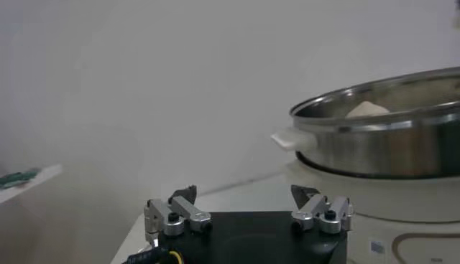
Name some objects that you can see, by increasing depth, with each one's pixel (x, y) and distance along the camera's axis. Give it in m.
- stainless steel steamer pot: [419, 137]; 0.230 m
- green object: [16, 178]; 0.463 m

